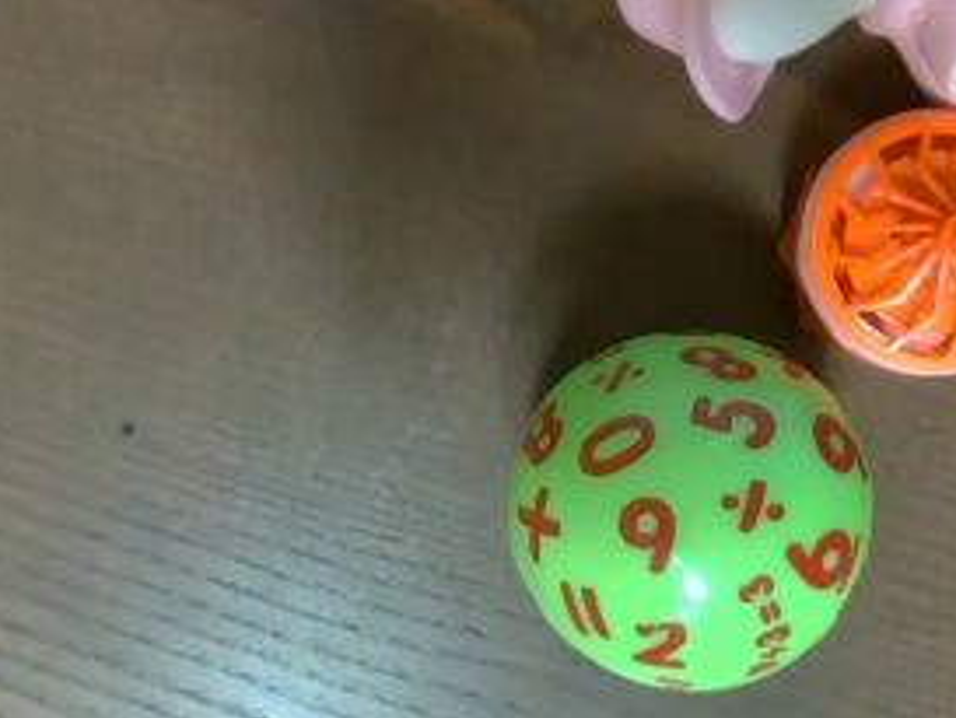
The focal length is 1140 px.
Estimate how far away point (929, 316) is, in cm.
21.8
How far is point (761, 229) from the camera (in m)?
0.244
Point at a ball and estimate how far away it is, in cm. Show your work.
Pixel: (691, 495)
Edge pixels: (513, 514), (870, 514)
Size in the image = 870 - 513 = 357 px
Physical size ≈ 6.0 cm
Depth = focal length × physical size / size in the image = 1140 × 6.0 / 357 = 19.2 cm
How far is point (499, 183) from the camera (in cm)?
24.5
